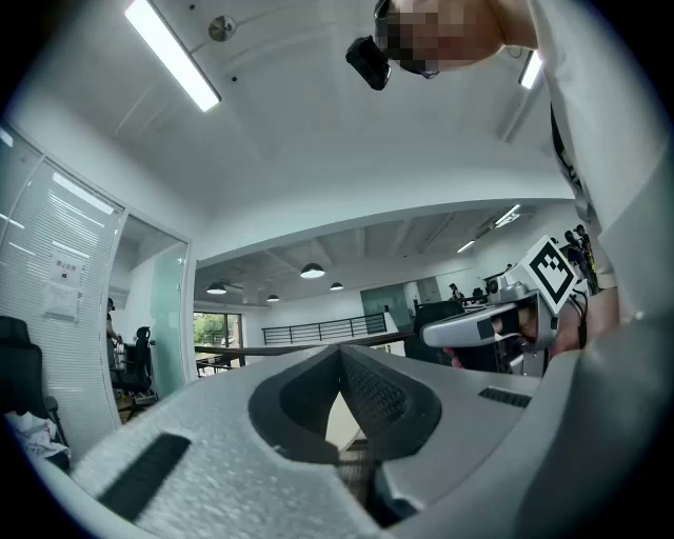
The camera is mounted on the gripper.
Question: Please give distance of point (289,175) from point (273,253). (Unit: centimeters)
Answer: approximately 332.9 centimeters

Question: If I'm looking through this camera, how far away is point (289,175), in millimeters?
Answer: approximately 1851 millimeters

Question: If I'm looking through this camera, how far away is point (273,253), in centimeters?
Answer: approximately 478.4 centimeters

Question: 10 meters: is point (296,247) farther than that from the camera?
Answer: no

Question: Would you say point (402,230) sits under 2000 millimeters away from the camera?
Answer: no

